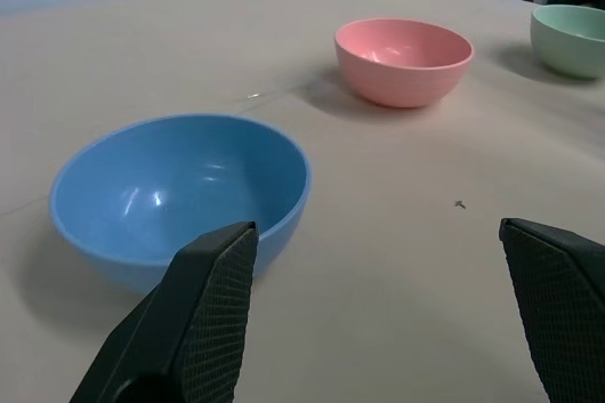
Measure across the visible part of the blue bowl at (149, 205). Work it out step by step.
Physical span: about 12.4 cm
Opposite edges: (54, 221), (310, 180)
Span in pixels = sqrt((310 - 54)^2 + (221 - 180)^2) = 259 px
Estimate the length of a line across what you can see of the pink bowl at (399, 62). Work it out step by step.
Physical span: about 11.2 cm
Opposite edges: (339, 62), (469, 62)
Span in pixels = 469 - 339 = 130 px
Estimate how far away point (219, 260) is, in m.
0.08
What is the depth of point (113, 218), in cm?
25.6
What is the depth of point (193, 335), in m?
0.06
